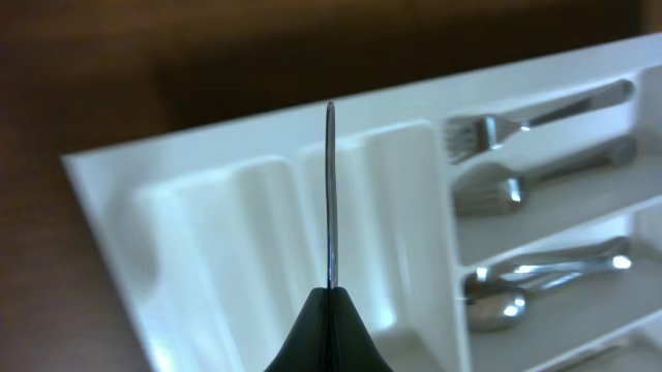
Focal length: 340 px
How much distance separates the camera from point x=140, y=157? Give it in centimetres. The camera is 15.1 centimetres from point x=140, y=157.
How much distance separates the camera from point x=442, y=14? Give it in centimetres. The camera is 22.7 centimetres from point x=442, y=14.
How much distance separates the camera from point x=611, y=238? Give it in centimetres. The camera is 30.9 centimetres from point x=611, y=238.
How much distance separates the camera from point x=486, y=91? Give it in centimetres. The camera is 19.0 centimetres from point x=486, y=91.
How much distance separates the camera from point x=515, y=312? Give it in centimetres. The camera is 27.8 centimetres from point x=515, y=312.
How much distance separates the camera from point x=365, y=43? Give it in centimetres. The camera is 21.7 centimetres from point x=365, y=43.
